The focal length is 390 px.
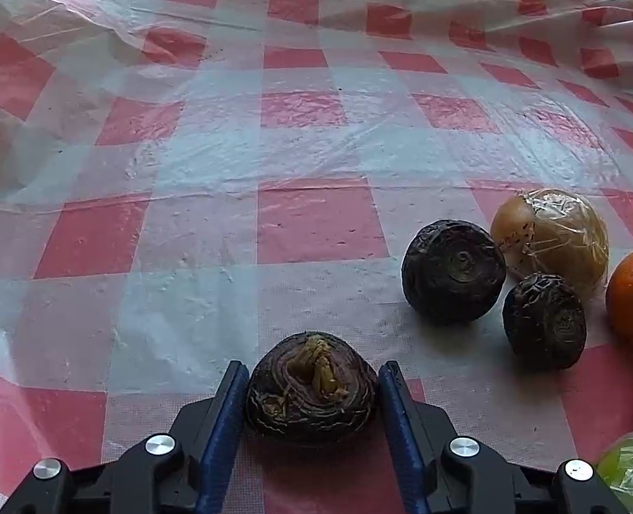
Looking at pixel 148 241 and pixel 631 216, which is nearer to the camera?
pixel 148 241

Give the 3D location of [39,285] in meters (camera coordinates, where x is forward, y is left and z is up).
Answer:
(0.150, 0.132, -0.012)

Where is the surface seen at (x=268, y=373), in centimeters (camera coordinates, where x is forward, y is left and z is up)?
(11.2, 1.5, -3.5)

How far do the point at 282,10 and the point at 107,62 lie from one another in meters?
0.212

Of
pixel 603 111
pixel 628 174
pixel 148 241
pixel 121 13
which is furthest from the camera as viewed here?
pixel 603 111

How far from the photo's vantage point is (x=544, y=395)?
124 millimetres

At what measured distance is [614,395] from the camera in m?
0.122

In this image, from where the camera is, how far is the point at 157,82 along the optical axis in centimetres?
27.5

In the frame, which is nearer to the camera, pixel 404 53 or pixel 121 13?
pixel 121 13

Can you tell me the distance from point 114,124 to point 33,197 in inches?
3.24

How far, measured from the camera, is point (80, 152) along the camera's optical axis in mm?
217

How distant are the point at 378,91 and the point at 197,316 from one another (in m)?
0.225

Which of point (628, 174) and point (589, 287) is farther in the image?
point (628, 174)

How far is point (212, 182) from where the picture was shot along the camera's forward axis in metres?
0.198

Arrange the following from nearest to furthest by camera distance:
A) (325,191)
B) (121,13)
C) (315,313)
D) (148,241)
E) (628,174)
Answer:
(315,313) → (148,241) → (325,191) → (628,174) → (121,13)

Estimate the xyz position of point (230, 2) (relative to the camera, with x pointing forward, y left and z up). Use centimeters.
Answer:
(35.1, 9.3, 27.9)

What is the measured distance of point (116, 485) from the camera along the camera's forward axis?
0.059m

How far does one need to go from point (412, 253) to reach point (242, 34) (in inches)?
12.65

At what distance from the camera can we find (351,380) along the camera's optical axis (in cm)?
10.8

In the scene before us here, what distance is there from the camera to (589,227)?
14.1 cm

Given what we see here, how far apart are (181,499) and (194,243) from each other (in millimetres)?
123

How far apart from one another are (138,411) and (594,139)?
15.04 inches

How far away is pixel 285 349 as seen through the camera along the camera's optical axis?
0.116 meters
